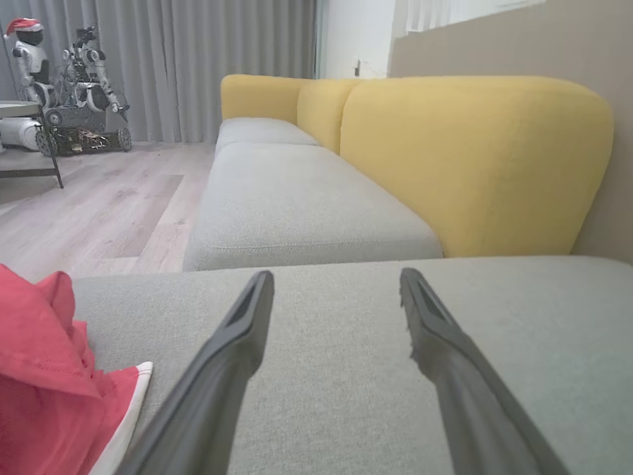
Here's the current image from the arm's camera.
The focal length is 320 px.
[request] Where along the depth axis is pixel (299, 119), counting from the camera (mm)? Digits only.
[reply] 2576
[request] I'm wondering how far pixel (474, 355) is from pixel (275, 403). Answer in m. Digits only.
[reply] 0.229
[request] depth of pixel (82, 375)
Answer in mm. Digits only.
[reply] 208
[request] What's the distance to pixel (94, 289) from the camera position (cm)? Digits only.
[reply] 41.9
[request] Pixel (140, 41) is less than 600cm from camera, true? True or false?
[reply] True
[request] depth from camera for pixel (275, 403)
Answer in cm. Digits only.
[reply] 25.8
